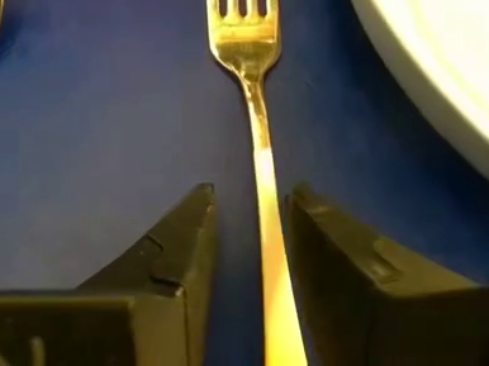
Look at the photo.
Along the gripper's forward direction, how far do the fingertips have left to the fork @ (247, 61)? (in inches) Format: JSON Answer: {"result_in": 1.5}
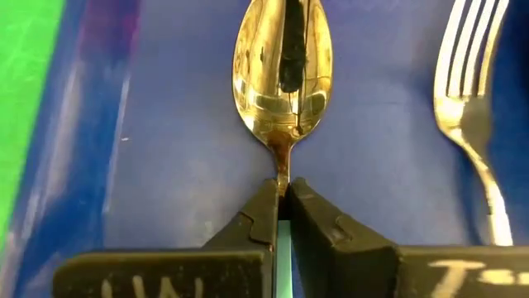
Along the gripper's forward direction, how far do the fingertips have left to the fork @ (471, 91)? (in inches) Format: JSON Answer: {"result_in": 1.1}
